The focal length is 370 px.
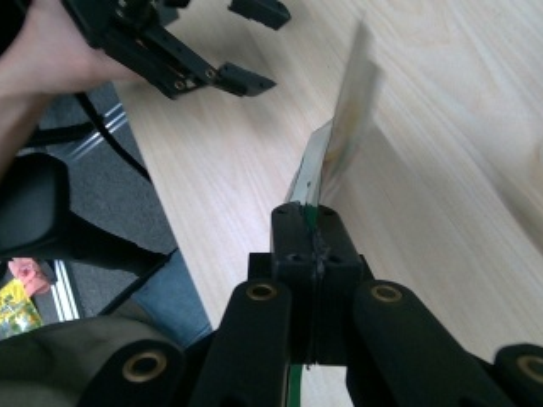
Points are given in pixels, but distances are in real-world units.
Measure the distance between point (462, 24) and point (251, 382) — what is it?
0.272 meters

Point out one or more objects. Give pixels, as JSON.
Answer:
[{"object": "pouch", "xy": [338, 134]}]

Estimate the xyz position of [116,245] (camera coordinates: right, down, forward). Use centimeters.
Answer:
(-22.3, 6.0, 52.4)

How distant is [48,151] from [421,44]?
1.417m

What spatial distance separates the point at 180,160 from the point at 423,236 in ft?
0.667

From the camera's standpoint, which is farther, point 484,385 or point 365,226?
point 365,226

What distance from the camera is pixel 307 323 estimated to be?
81 mm

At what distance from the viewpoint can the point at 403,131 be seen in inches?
9.87

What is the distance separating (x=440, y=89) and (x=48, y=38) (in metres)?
0.255

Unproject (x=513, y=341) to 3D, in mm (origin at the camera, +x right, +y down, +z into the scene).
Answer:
(139, 80, 214)

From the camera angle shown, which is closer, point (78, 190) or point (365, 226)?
point (365, 226)

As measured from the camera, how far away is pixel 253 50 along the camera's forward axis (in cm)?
30.4

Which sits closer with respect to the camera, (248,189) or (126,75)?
(126,75)

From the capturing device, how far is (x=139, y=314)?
42.6 centimetres

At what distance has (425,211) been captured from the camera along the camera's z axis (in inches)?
9.45

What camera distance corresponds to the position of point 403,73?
0.836ft

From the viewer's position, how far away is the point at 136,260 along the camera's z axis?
1.857ft

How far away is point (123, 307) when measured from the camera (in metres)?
0.446
